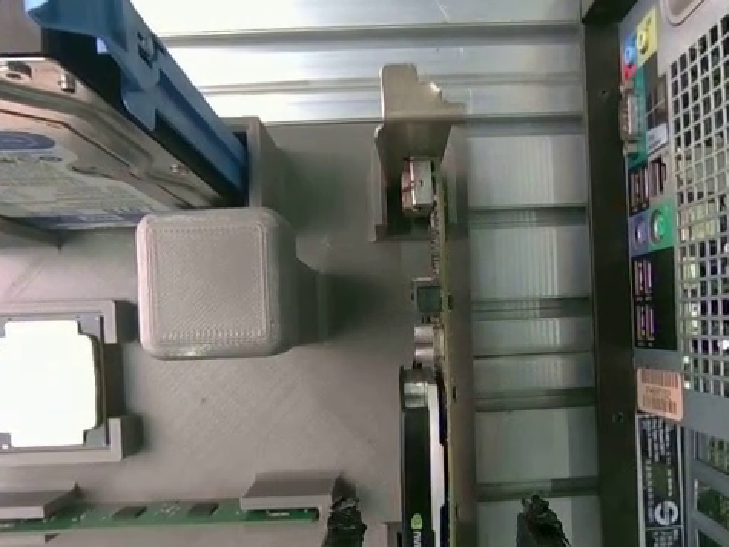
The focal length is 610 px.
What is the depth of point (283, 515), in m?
0.235
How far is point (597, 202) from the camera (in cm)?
24.5
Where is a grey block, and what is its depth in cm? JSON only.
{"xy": [217, 285], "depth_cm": 11.4}
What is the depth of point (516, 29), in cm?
26.1
